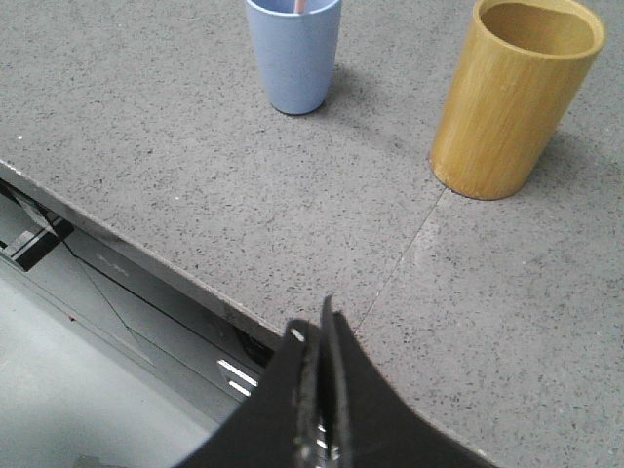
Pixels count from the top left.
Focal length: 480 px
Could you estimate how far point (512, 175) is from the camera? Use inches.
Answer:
Approximately 14.3 in.
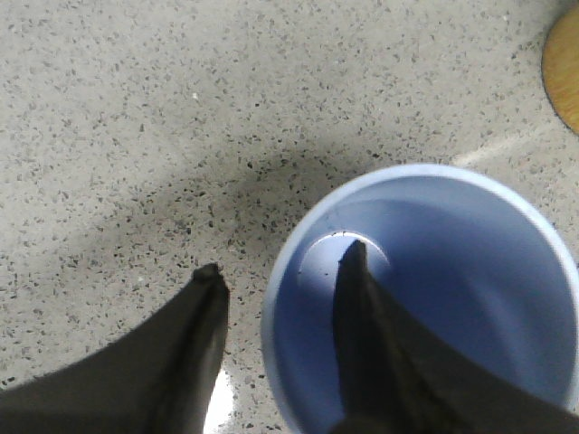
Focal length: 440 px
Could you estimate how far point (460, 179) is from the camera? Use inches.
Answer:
Approximately 4.2 in.
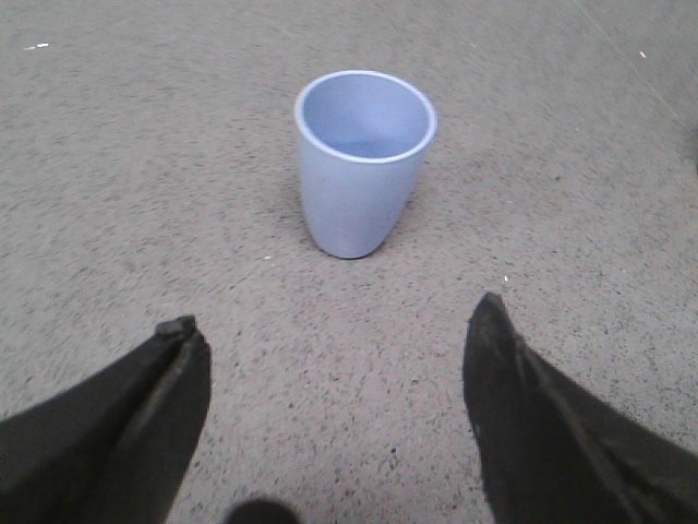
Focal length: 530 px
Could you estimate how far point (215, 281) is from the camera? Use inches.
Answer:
Approximately 13.6 in.
